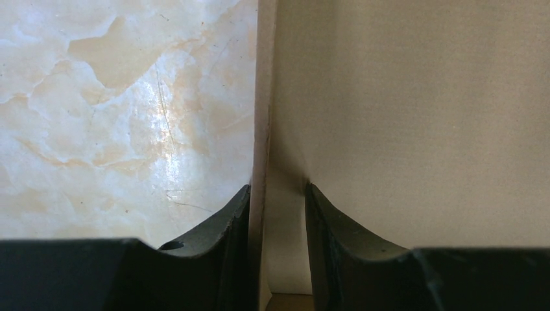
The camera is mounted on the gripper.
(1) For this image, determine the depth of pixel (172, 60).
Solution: That's 132 mm.
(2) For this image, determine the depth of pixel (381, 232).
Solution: That's 162 mm.
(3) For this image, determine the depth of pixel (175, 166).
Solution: That's 148 mm.
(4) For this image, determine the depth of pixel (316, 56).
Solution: That's 133 mm.
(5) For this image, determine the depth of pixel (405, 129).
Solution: That's 144 mm.
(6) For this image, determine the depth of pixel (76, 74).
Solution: That's 134 mm.
